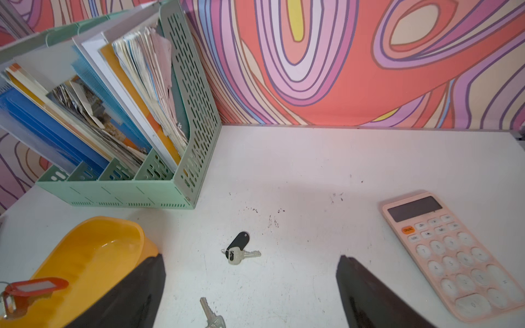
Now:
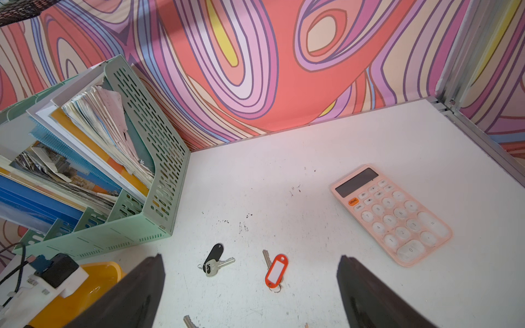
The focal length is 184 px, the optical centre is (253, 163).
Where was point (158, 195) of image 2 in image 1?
[188, 164]
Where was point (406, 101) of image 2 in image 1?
[481, 129]
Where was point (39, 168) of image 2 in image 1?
[75, 106]
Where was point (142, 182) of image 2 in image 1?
[175, 147]
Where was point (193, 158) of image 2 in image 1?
[223, 132]
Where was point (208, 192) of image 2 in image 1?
[238, 172]
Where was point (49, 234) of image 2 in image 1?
[73, 175]
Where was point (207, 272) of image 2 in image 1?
[230, 259]
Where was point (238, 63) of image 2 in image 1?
[303, 38]
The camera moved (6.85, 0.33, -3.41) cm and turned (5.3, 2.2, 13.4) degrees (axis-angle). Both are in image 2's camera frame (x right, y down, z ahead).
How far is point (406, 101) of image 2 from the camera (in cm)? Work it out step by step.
Match in image 1: (481, 129)
Lens distortion: small
Corrected for the turn = (481, 129) rotated by (-5.3, -2.2, -13.4) degrees = (448, 100)
Shift in x = 448 − 406 = 42 px
Pixels from centre = 448 − 253 = 195 px
Depth = (focal length × move right − pixels from centre × move ahead) ÷ shift = (184 × 6.85 − 195 × (-3.41)) ÷ 42 = (1260.4 − (-664.95)) ÷ 42 = 1925.35 ÷ 42 = 45.8 cm
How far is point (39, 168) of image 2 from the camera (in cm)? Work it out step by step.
Match in image 1: (75, 106)
Lens distortion: small
Corrected for the turn = (75, 106) rotated by (-5.3, -2.2, -13.4) degrees = (57, 166)
Shift in x = 57 − 39 = 18 px
Pixels from centre = 57 − 253 = -196 px
Depth = (focal length × move right − pixels from centre × move ahead) ÷ shift = (184 × 6.85 − (-196) × (-3.41)) ÷ 18 = (1260.4 − 668.36) ÷ 18 = 592.04 ÷ 18 = 32.9 cm
